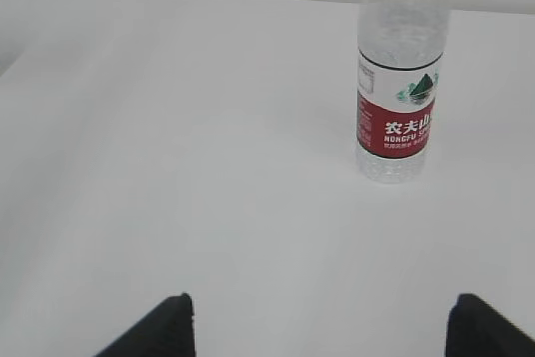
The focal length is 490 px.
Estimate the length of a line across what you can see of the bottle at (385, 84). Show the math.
Real size ≈ 5.9 cm
Opposite edges: (358, 84), (436, 85)
Size in pixels = √((436 - 358)² + (85 - 84)²) = 78 px
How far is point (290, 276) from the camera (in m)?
0.393
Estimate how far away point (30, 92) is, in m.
0.548
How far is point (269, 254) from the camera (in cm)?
40.6
